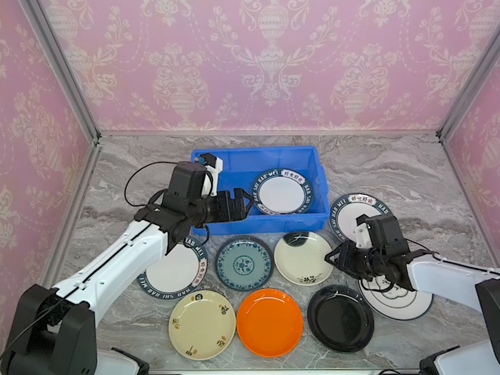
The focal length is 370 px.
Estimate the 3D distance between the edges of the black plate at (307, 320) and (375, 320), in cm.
15.5
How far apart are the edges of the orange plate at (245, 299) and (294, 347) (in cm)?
14.9
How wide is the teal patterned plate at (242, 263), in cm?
14.6
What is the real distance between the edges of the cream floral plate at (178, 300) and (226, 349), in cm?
15.6
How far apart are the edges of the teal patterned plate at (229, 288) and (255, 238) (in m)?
0.143
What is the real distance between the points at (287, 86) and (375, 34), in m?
0.286
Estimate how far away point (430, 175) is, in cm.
112.8
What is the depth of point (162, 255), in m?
0.593
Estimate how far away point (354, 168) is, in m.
1.147
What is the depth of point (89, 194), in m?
1.097
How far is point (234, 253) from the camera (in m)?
0.955
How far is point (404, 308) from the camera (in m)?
0.858
